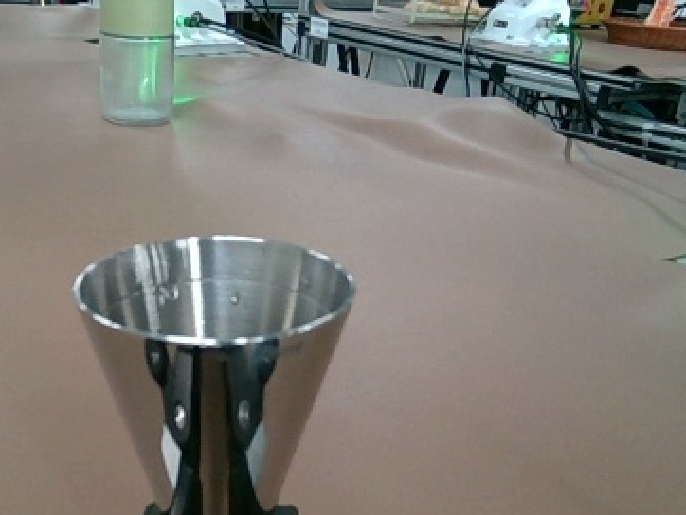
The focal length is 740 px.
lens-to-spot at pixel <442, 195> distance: 595 millimetres
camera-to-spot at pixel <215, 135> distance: 698 millimetres
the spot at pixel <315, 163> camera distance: 640 millimetres
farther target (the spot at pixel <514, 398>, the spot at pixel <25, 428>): the spot at pixel <514, 398>
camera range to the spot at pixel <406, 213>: 545 millimetres
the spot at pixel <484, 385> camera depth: 332 millimetres
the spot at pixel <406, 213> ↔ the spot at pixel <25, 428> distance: 340 millimetres
